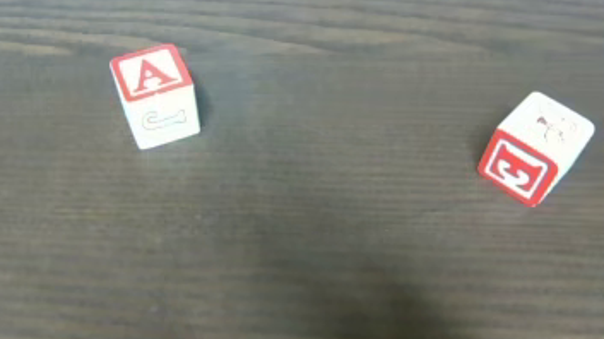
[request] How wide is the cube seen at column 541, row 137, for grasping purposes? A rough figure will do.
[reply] ~3 centimetres
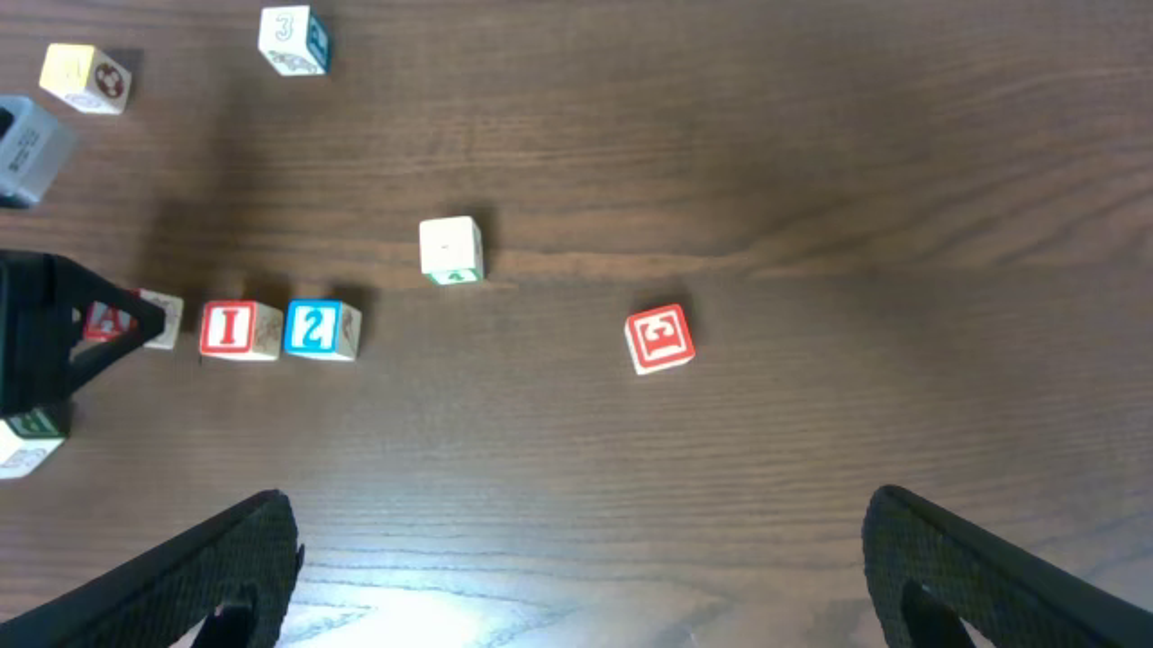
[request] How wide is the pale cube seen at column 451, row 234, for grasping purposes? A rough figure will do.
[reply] ~3 centimetres
